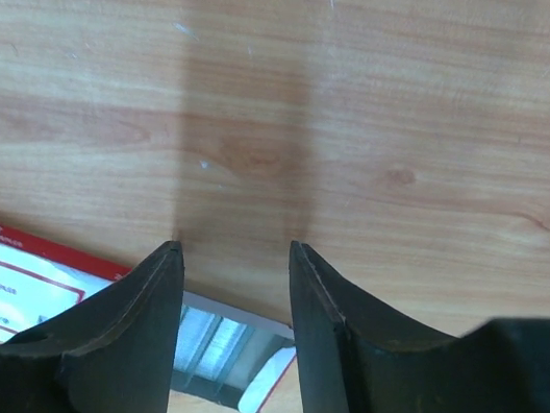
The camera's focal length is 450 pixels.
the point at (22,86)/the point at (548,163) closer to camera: point at (22,86)
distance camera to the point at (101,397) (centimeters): 6.5
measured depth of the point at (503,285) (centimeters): 17.2
